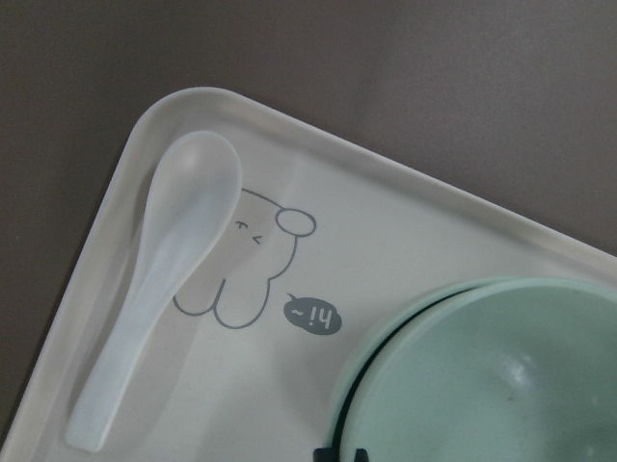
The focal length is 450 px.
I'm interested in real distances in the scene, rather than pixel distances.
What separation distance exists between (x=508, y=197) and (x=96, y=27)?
0.21m

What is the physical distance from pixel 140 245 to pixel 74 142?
0.06 metres

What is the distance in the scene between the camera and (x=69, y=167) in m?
0.20

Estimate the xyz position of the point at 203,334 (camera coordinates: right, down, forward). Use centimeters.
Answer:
(-4.8, 4.6, 20.5)

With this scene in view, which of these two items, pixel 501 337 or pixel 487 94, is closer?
pixel 501 337

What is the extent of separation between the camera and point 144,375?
201mm

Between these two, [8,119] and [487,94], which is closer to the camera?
[8,119]

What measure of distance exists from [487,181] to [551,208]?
37mm

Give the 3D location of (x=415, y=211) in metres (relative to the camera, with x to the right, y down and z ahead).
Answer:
(0.051, -0.011, 0.216)

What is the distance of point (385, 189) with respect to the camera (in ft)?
0.70

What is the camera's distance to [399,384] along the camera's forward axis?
184 millimetres

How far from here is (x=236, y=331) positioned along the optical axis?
206 millimetres

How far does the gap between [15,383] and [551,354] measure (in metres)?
0.23

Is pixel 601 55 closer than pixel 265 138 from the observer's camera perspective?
No

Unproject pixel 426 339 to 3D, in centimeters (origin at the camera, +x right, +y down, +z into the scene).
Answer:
(4.8, 4.3, 18.4)

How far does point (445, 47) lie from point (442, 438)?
18.1 centimetres

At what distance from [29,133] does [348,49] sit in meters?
0.15

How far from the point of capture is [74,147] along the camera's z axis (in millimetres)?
199

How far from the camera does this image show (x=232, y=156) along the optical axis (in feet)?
0.60

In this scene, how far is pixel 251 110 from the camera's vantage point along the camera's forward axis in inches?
7.89

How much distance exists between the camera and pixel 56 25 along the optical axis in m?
0.20
